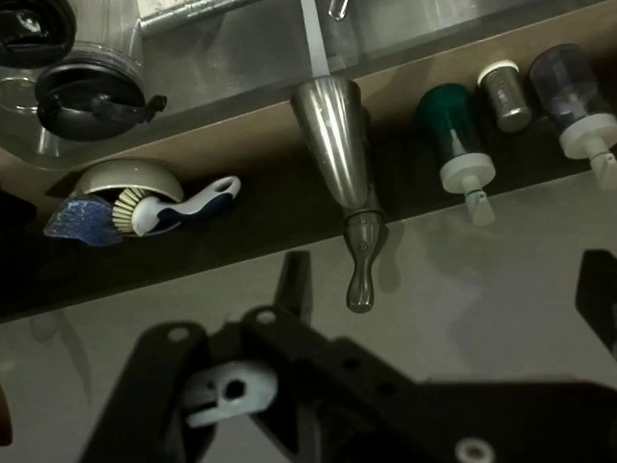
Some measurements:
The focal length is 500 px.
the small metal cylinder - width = 3.8 cm.
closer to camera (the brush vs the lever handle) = The lever handle.
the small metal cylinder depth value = 54.8 cm.
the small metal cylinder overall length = 8.1 cm.
